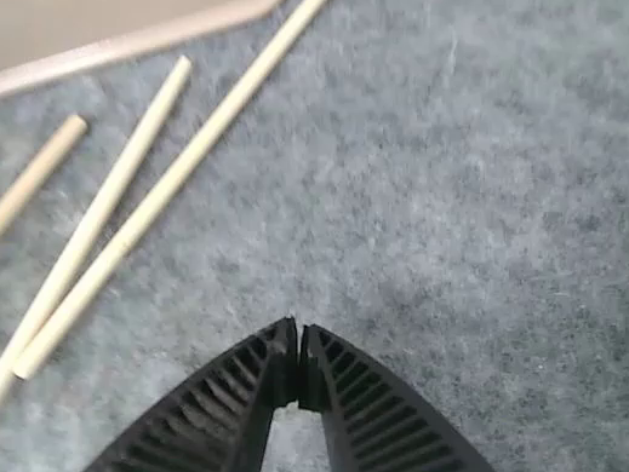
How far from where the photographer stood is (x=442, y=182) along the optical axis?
0.16 meters

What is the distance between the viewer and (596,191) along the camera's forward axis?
0.15m

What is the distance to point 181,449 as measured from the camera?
9.0 cm

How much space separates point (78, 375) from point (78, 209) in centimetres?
5.3

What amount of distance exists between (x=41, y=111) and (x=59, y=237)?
5.0 cm

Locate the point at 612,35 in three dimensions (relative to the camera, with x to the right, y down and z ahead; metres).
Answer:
(0.093, -0.062, 0.168)

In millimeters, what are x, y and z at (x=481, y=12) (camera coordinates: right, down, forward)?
(55, -73, 180)

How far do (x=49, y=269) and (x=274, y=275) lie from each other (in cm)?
7.3

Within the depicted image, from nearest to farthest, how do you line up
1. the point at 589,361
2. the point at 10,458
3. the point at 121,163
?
1. the point at 589,361
2. the point at 10,458
3. the point at 121,163

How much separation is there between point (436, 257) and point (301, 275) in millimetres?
40

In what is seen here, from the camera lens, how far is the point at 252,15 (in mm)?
193

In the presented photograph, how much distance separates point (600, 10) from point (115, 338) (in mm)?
181

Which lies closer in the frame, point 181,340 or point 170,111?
point 181,340

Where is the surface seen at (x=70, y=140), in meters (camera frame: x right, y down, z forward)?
(-0.082, -0.032, 0.190)

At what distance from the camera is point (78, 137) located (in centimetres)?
19.1

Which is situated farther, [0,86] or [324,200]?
[0,86]

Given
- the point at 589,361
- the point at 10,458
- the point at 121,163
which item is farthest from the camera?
the point at 121,163

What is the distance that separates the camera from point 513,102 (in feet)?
0.55

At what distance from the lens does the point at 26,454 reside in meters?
0.16

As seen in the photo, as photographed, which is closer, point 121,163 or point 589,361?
point 589,361

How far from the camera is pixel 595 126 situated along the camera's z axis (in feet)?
0.52

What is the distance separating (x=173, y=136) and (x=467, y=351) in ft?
0.38

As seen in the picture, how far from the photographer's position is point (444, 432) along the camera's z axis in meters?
0.09
